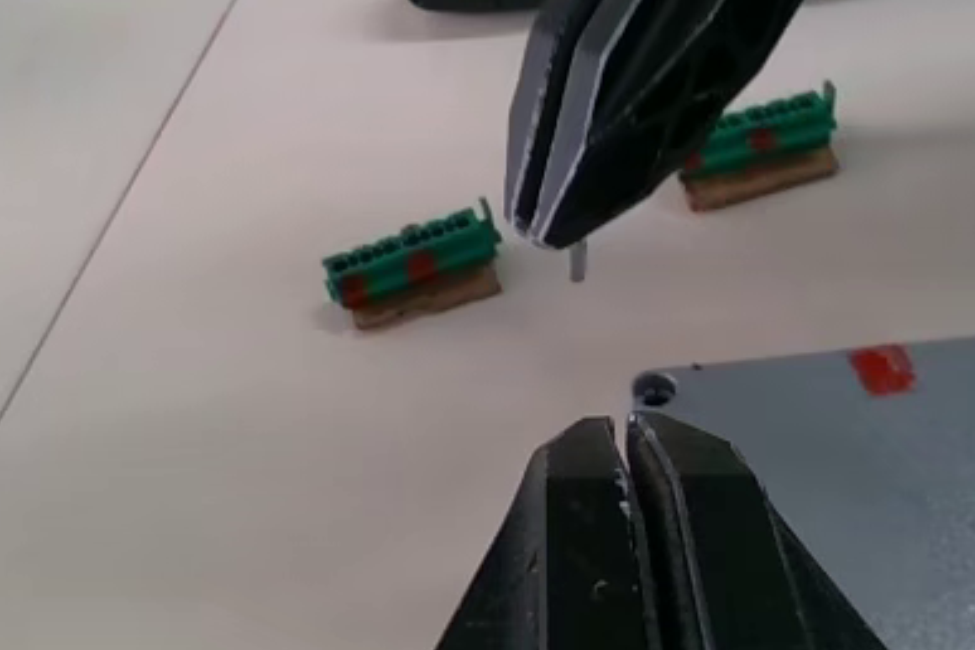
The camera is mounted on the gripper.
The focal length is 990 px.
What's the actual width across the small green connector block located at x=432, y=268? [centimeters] 2.3 cm.
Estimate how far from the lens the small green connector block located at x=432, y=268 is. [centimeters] 27.2 cm.
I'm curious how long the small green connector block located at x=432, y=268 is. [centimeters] 4.9 cm.
